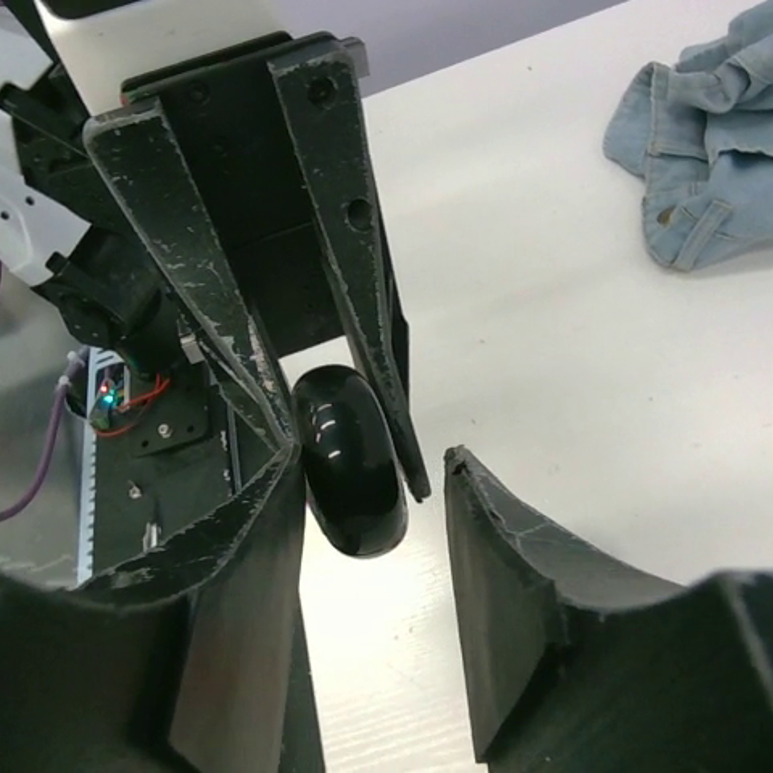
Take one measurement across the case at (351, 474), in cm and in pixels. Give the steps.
Real size ≈ 4.9 cm
Endpoints: (328, 366), (370, 556)
Size in pixels = sqrt((370 - 328)^2 + (556 - 366)^2) = 195 px
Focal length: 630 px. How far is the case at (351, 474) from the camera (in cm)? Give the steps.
Depth = focal length * real size / size in pixels = 630 * 4.9 / 195 = 15.8 cm
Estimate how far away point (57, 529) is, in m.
0.492
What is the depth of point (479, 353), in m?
0.480
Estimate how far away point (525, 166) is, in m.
0.562
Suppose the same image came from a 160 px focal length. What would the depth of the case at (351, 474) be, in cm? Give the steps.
Depth = focal length * real size / size in pixels = 160 * 4.9 / 195 = 4.0 cm
